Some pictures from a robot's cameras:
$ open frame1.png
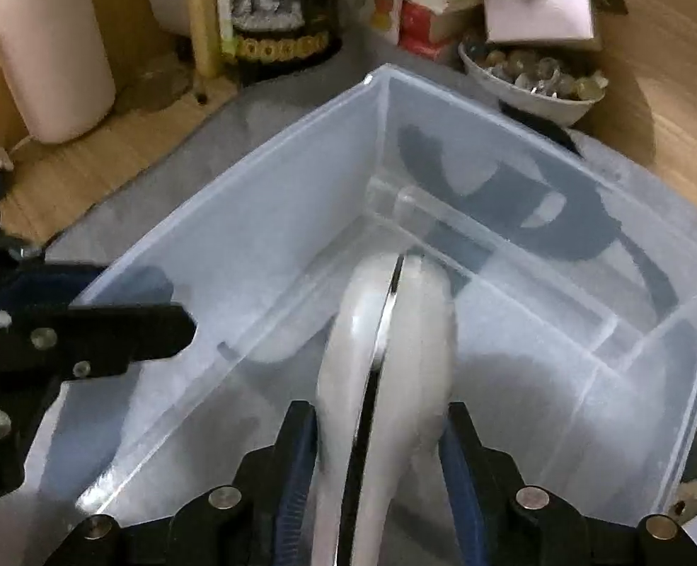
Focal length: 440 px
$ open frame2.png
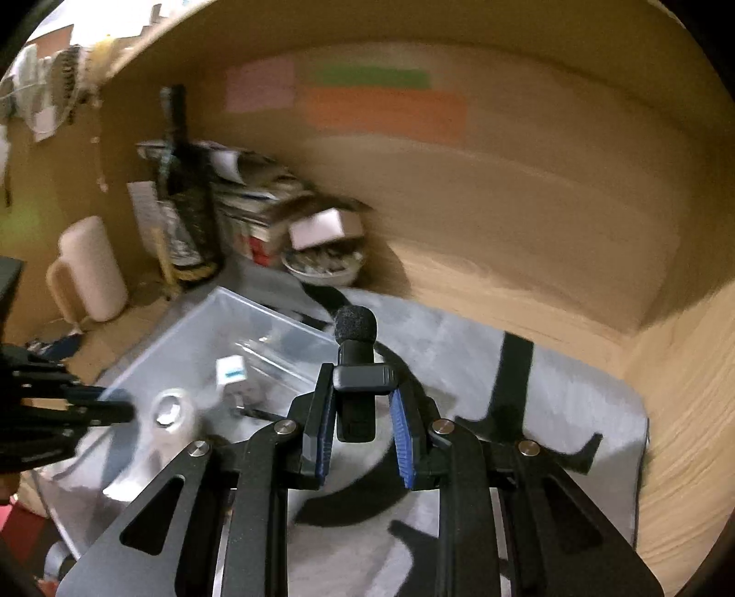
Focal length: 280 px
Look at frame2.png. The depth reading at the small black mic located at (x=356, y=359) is 11.7 cm.
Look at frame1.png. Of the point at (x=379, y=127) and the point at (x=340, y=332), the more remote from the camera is the point at (x=379, y=127).
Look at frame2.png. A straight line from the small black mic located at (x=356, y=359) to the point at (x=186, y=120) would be 32.1 cm long.
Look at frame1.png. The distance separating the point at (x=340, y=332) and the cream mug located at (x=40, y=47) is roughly 30.0 cm.
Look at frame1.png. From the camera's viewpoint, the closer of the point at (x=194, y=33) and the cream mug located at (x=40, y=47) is the cream mug located at (x=40, y=47).
